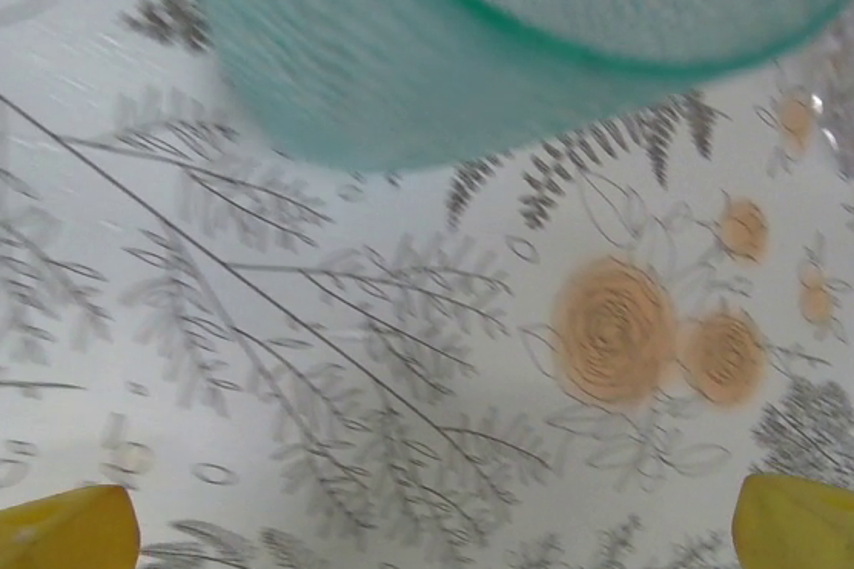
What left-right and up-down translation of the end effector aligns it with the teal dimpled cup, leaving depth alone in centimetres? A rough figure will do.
0 cm to the right; 7 cm up
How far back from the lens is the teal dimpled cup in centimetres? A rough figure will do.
approximately 5 cm
